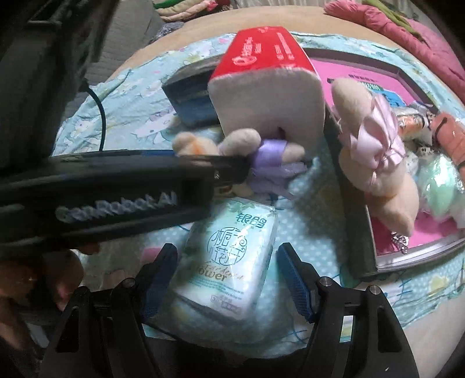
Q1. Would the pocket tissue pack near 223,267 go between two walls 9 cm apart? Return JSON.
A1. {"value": true}

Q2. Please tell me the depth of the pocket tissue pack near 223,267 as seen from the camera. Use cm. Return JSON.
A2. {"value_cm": 9.9}

